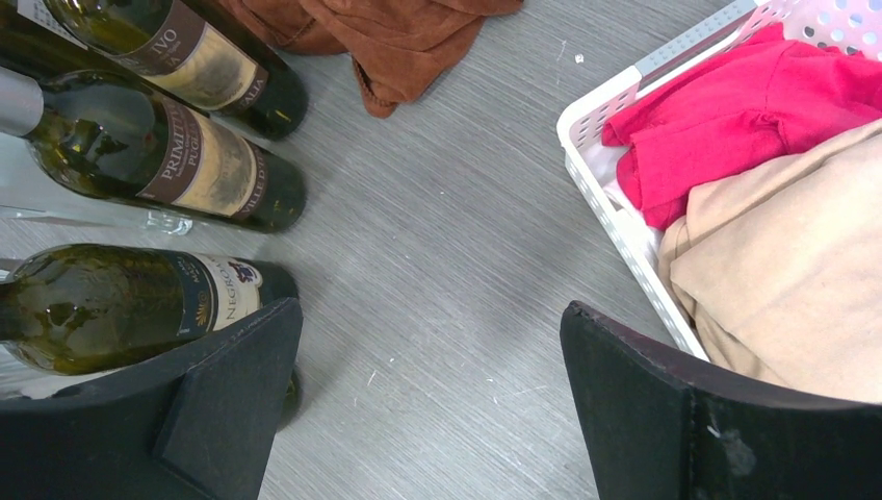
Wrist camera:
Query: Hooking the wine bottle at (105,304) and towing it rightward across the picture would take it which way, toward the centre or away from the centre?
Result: Toward the centre.
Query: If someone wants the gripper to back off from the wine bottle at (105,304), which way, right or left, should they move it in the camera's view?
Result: Right.
